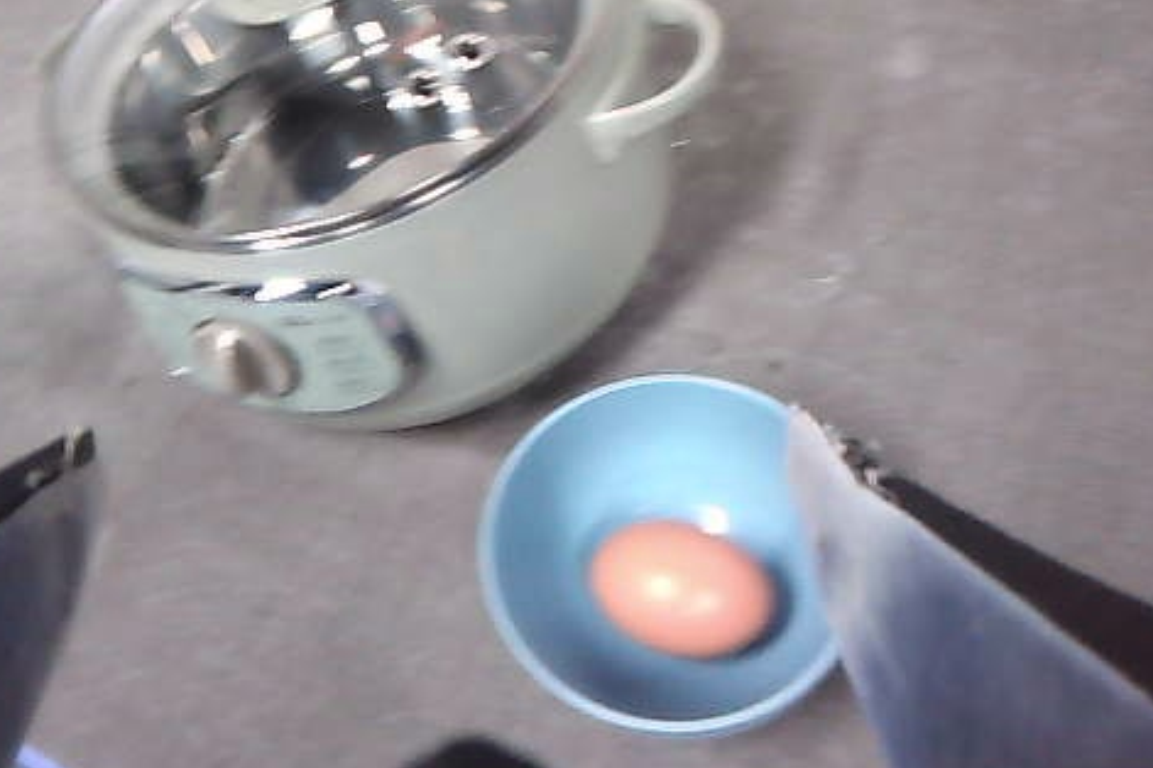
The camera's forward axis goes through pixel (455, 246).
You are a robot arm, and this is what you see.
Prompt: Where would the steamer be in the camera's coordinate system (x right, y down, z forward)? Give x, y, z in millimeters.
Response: (3, 11, 387)

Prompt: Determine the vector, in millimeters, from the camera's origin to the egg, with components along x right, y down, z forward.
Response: (74, 108, 354)

